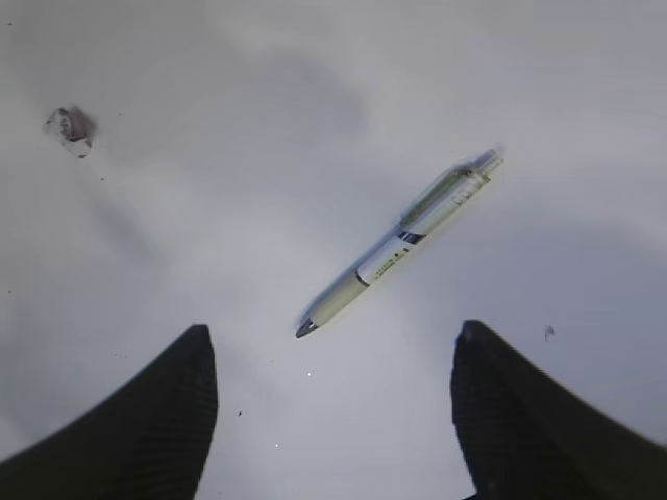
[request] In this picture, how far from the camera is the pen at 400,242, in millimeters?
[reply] 266
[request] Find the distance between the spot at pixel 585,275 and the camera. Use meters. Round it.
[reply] 0.27
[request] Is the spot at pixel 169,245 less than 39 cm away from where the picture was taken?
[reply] yes
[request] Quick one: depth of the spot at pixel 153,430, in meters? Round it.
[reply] 0.08
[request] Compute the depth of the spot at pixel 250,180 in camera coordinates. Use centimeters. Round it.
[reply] 28
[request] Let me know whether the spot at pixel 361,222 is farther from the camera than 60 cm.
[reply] no
